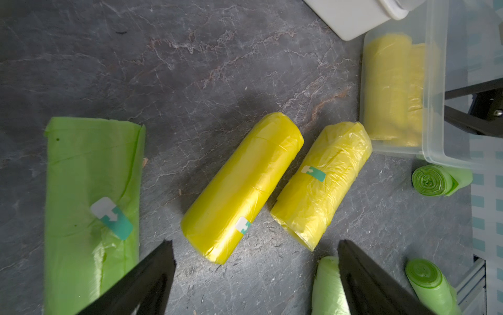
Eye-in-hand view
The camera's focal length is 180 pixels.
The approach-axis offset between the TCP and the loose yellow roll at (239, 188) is 0.056 metres.
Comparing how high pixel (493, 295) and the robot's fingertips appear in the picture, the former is lower.
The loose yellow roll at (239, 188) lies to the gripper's left.
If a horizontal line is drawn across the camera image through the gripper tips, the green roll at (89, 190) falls above it.
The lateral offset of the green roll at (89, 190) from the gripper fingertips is 0.097 metres left.
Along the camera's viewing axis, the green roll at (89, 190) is 0.104 metres out.
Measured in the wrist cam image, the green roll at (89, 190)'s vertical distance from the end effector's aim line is 0.022 metres up.
